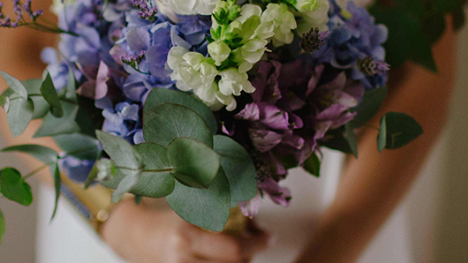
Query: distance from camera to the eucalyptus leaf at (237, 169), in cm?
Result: About 53.8 cm
